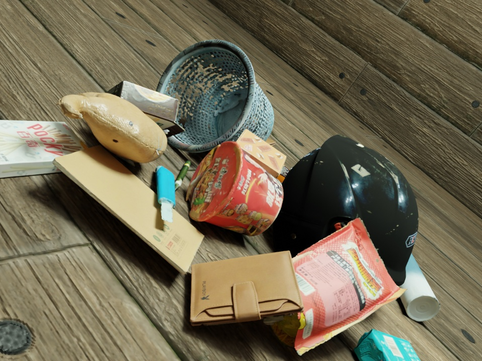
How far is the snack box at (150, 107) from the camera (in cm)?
80.7
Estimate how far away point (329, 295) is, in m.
0.600
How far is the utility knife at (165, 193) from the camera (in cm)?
68.6
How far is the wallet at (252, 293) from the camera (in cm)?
56.2
